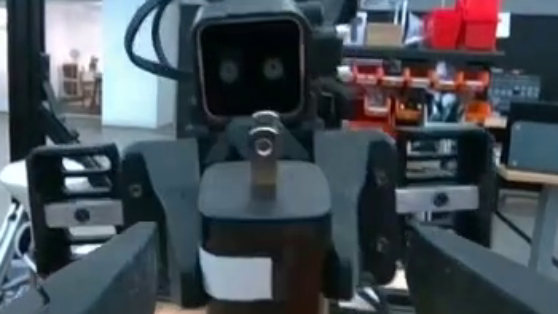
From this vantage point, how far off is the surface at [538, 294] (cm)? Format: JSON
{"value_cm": 7.5}
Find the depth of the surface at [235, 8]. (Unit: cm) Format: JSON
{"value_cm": 21.0}
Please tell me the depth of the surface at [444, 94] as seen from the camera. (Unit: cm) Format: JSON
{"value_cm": 216.2}
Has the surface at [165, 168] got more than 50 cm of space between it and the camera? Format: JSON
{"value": false}
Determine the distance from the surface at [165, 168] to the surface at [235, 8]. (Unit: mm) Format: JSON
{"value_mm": 73}
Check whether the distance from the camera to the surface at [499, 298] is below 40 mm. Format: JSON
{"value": false}
